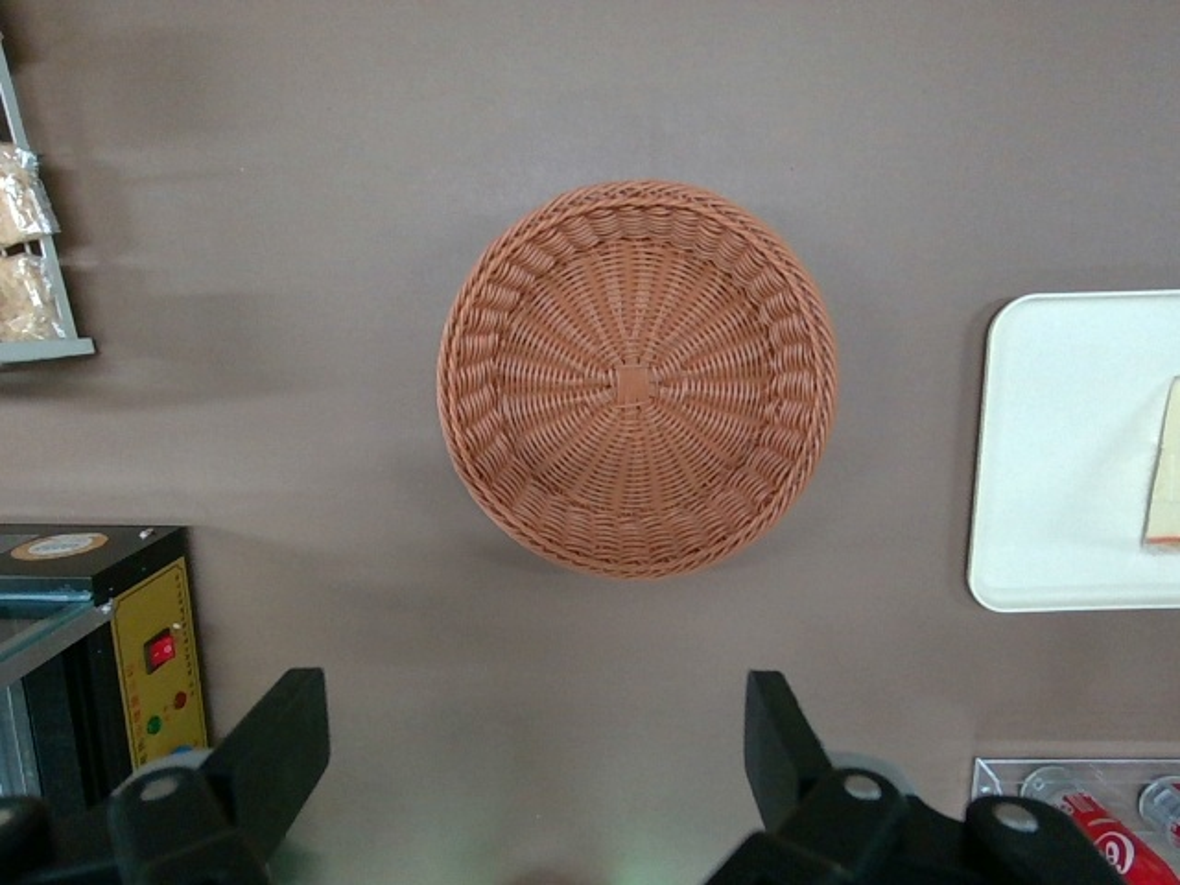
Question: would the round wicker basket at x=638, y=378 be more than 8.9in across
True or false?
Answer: true

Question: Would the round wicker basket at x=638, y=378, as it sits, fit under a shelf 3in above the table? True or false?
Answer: true

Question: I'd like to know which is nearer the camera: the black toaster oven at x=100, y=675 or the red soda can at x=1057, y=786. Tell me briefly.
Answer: The black toaster oven is the nearer one.

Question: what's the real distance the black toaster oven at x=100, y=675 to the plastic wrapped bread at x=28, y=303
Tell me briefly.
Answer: I get 11.3in.

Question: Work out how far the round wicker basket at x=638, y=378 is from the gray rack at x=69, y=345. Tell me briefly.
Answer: 17.6in or so.

